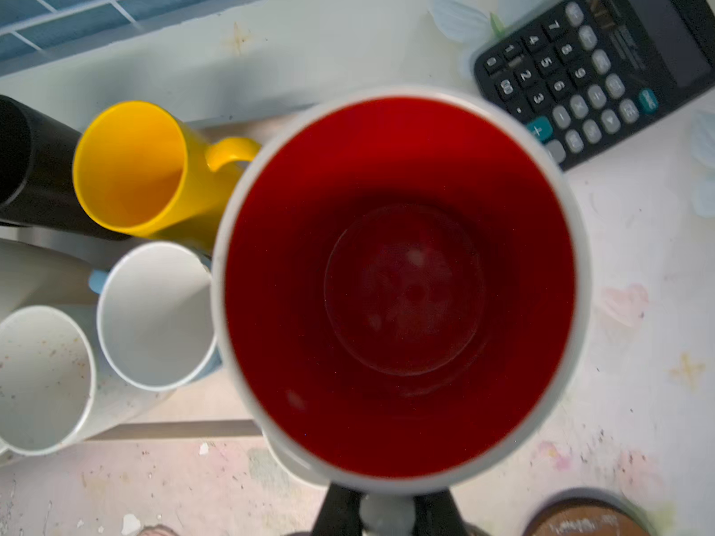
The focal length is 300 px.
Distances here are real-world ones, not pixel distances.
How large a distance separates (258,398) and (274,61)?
0.330 m

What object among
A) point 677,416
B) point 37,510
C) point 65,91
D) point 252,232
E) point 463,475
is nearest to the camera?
point 463,475

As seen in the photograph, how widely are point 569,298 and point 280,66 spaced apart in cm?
33.4

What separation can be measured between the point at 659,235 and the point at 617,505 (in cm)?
20.8

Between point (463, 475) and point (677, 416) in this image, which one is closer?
point (463, 475)

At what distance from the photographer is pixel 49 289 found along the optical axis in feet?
0.829

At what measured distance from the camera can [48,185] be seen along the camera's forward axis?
0.238 metres

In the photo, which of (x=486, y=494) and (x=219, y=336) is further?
(x=486, y=494)

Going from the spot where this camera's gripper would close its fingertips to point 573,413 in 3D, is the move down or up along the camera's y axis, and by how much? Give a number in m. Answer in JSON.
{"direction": "down", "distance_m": 0.058}

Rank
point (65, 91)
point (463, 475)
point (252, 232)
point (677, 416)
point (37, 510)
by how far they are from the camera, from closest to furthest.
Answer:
point (463, 475)
point (252, 232)
point (677, 416)
point (37, 510)
point (65, 91)

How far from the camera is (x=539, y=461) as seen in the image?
230mm

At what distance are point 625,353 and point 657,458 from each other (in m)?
0.079

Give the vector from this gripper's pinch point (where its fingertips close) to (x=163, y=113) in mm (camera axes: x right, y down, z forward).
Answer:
(-130, -145, 116)

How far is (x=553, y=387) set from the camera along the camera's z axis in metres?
0.061

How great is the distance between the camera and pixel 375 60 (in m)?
0.293

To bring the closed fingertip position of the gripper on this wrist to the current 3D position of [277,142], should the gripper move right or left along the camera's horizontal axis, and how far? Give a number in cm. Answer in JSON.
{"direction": "left", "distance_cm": 2.6}

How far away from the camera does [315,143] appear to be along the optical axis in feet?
0.266

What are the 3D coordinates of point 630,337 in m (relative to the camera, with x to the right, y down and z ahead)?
(0.223, 0.053, 0.226)

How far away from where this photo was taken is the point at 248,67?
0.319 m

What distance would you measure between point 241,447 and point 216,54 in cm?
36.0

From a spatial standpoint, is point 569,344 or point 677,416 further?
point 677,416

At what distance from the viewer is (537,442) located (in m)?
0.233

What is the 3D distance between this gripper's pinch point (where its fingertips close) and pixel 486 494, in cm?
21.3

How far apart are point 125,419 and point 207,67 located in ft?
1.018

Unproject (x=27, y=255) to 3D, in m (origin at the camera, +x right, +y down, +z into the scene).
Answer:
(-0.250, -0.009, 0.255)

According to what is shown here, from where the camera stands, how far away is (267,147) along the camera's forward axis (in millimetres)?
75

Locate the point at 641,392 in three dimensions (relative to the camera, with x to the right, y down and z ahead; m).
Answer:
(0.229, 0.094, 0.221)
